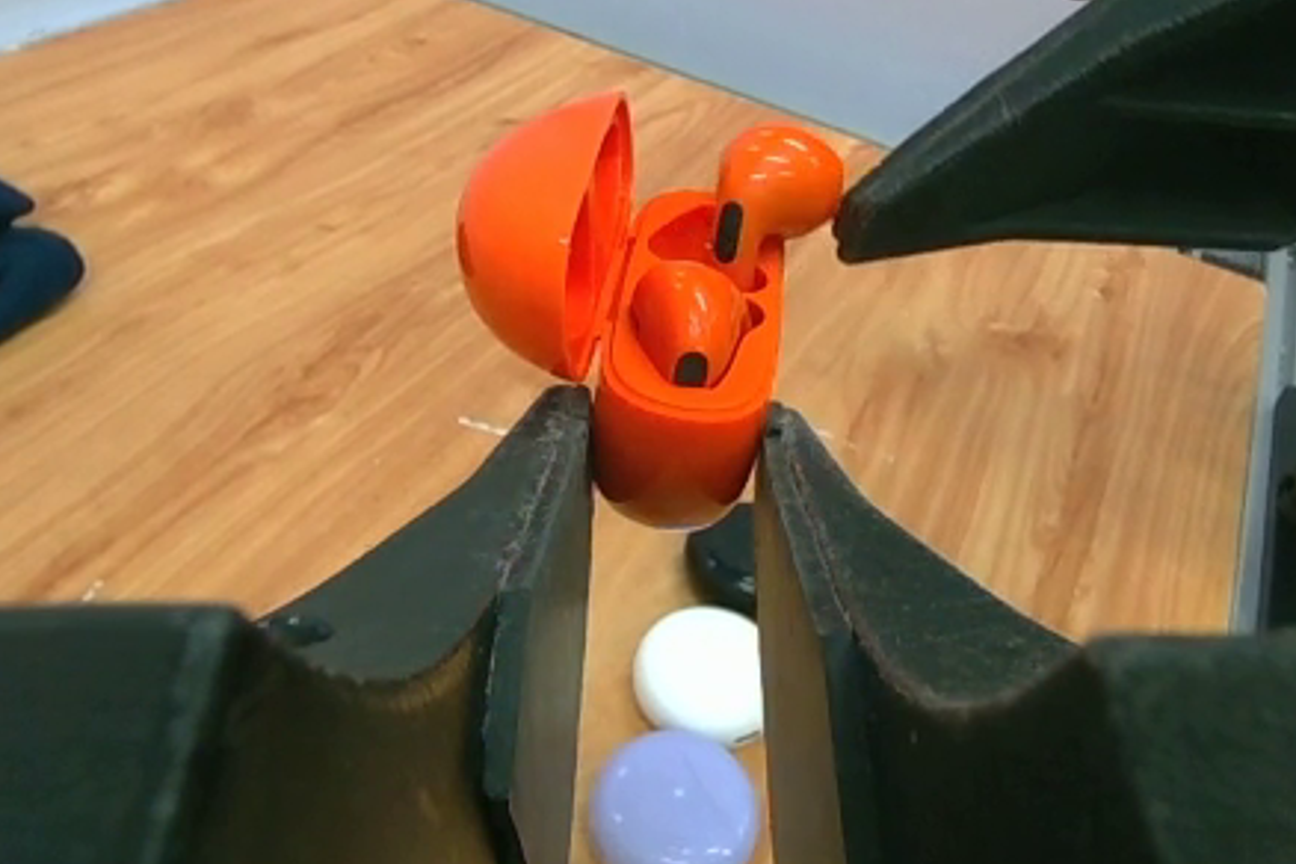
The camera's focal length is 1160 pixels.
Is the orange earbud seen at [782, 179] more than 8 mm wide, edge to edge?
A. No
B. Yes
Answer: B.
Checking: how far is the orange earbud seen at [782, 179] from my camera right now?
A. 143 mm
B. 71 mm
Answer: A.
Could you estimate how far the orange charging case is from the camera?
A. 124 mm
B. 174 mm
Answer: A.
